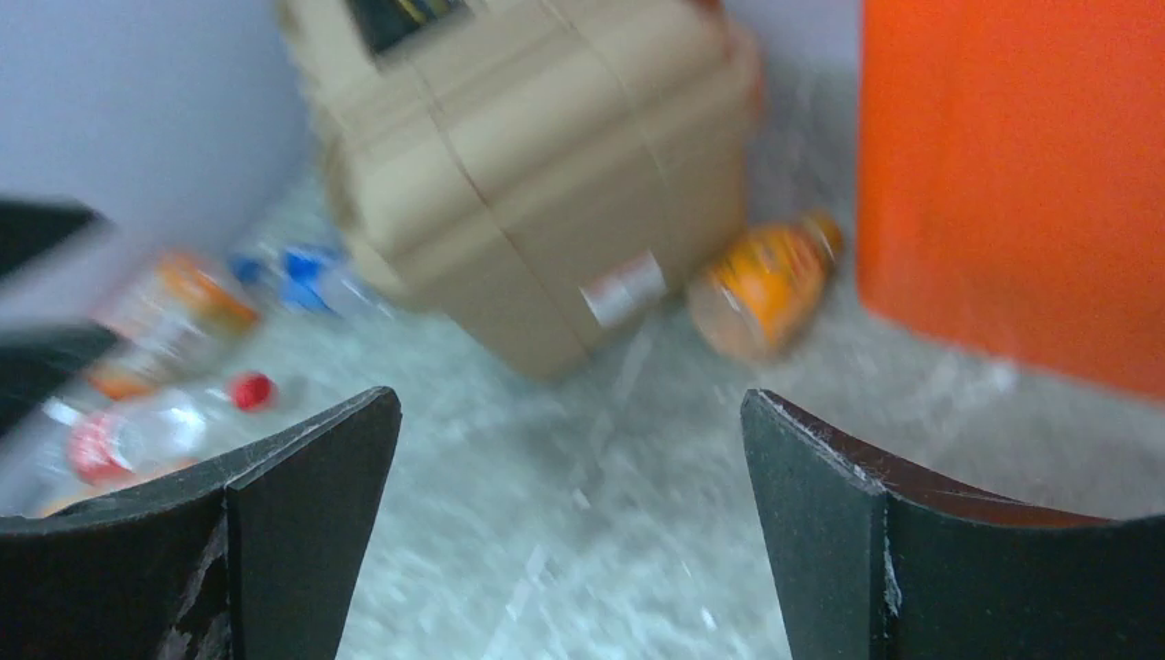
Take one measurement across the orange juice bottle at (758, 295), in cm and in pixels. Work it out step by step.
Physical size ≈ 12.4 cm
Opposite edges: (707, 340), (837, 227)
Apparent size = √((837 − 707)² + (340 − 227)²) = 172 px
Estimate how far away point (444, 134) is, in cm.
30.7
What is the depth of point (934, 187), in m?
0.281
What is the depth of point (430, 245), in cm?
30.1
